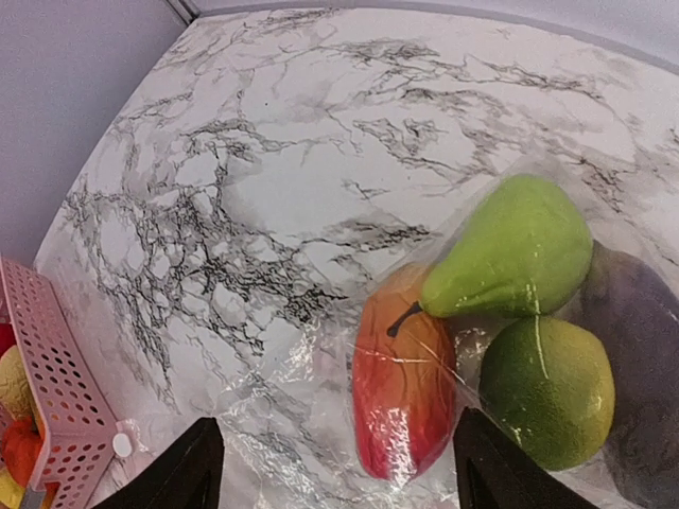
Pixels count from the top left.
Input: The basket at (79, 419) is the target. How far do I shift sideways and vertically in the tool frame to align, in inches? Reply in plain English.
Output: The sideways and vertical offset from the gripper's axis to the basket at (79, 419) is 8.0 inches to the left and 5.1 inches down.
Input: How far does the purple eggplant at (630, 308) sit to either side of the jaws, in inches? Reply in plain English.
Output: The side offset from the fingertips to the purple eggplant at (630, 308) works out to 5.0 inches to the right.
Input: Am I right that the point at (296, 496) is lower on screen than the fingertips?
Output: Yes.
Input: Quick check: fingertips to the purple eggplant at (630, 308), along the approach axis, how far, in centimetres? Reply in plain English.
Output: Projected onto the approach axis, the distance from the fingertips to the purple eggplant at (630, 308) comes to 3.5 centimetres.
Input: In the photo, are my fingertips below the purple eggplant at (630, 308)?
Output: Yes.
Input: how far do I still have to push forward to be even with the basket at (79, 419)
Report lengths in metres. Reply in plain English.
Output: Moving straight along its axis, the tool tip reaches the level of the basket at (79, 419) after 0.078 metres.
